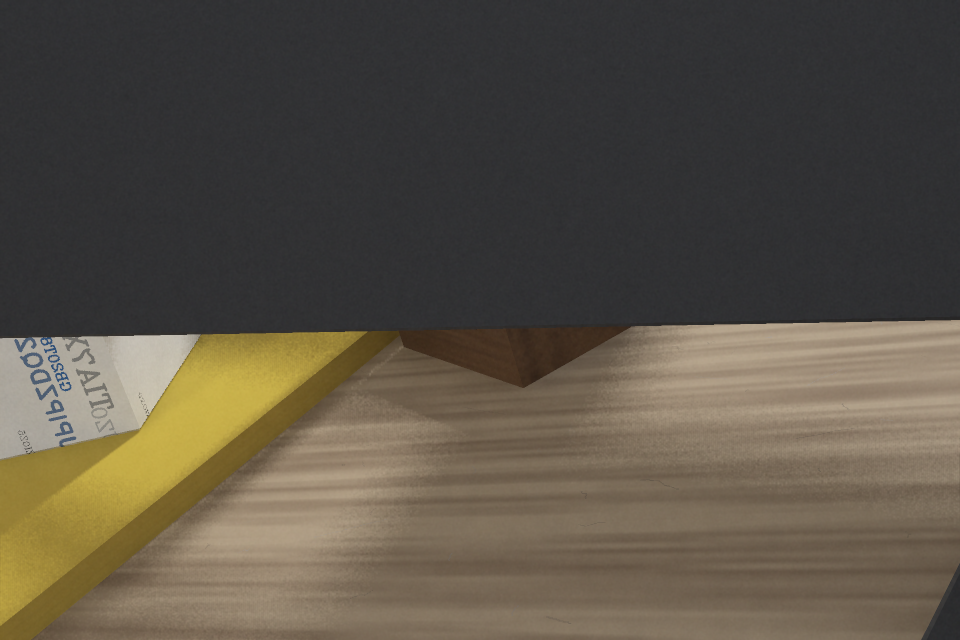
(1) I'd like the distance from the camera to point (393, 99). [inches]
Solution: 8.9 in.
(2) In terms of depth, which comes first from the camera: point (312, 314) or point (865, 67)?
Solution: Point (865, 67).
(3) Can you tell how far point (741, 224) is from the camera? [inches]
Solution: 8.1 in.
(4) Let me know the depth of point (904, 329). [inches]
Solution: 14.8 in.
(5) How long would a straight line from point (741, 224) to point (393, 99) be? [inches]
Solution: 2.2 in.
